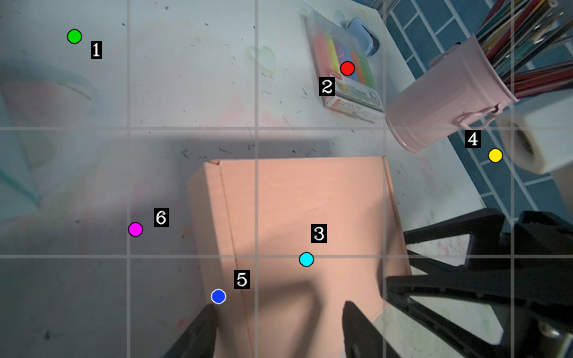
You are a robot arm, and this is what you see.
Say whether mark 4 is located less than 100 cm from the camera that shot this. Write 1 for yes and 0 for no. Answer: 1
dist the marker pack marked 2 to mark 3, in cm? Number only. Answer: 27.0
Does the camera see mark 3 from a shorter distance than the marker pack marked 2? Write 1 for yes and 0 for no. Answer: 1
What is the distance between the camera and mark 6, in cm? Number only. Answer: 12.4
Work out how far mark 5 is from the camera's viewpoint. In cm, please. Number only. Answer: 8.7
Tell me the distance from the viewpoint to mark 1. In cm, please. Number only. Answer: 14.3
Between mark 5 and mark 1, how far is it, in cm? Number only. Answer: 19.6
